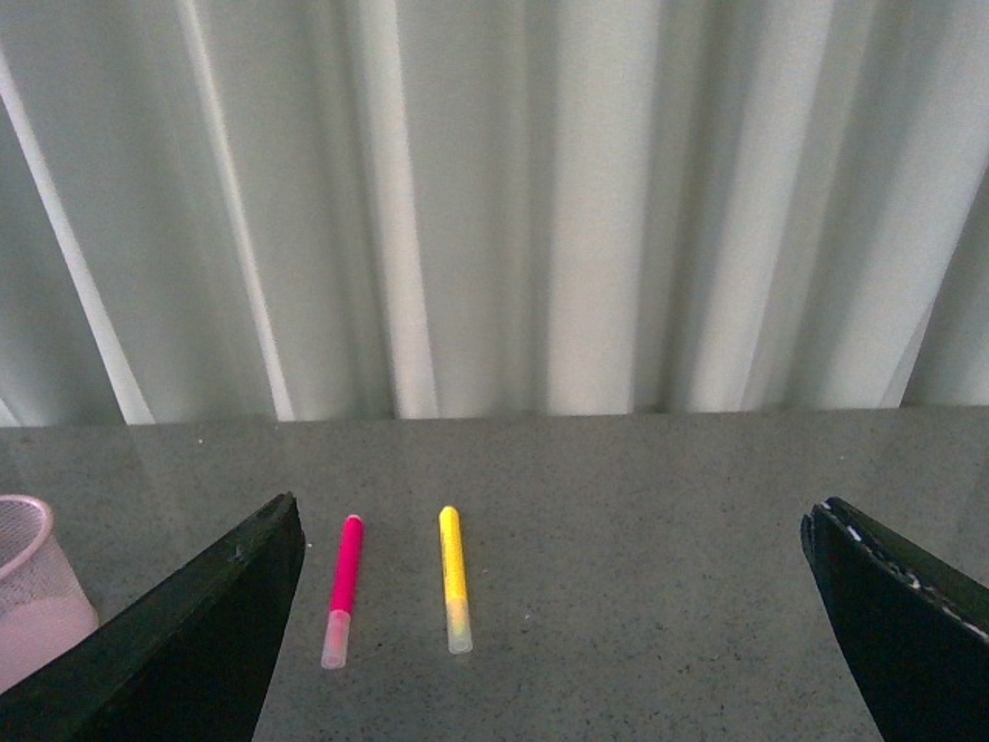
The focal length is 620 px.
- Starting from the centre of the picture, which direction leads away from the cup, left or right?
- right
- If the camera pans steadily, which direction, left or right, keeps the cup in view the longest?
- left
